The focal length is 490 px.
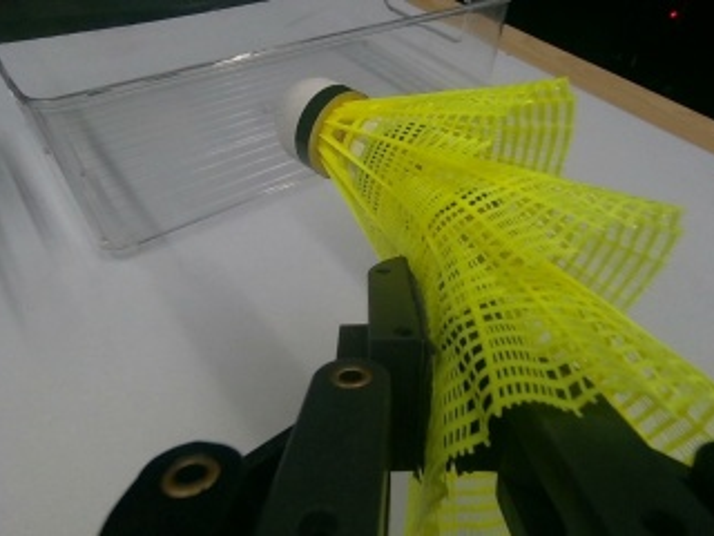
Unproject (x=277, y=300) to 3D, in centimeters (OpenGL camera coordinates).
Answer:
(-3.4, -1.4, -21.4)

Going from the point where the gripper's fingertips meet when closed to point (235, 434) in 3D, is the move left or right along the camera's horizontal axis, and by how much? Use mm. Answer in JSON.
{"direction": "left", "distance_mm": 57}

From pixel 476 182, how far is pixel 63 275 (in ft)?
0.641

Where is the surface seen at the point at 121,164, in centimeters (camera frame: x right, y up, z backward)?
(-9.6, 4.2, -20.2)

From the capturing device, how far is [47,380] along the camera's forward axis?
184mm

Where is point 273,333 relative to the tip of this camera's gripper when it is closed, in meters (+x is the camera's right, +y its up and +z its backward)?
(-0.049, -0.021, -0.090)

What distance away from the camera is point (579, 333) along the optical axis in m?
0.071

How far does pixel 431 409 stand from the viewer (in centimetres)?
7.9

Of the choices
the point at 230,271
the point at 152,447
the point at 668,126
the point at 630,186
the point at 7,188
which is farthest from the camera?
the point at 668,126

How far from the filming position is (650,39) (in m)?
1.539

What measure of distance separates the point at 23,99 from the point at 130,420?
117 millimetres

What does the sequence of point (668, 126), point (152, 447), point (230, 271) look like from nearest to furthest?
point (152, 447)
point (230, 271)
point (668, 126)

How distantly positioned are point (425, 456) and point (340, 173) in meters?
0.082

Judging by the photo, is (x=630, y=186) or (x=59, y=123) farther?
(x=630, y=186)

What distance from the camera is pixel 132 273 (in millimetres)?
222

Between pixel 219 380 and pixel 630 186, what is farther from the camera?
pixel 630 186

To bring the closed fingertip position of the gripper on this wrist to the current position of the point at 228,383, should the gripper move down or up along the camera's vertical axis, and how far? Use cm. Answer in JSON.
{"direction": "down", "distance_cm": 3.7}

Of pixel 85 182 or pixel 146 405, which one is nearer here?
pixel 146 405

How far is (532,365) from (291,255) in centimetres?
17.6

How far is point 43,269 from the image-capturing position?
22.2 cm

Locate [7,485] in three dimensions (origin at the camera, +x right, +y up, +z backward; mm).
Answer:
(-110, -69, -158)

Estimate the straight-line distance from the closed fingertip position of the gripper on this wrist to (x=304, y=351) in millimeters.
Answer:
96

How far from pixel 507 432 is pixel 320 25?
0.431 metres

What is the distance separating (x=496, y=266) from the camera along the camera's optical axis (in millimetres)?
84

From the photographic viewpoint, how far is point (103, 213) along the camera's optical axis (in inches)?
8.41

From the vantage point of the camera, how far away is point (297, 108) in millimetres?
146
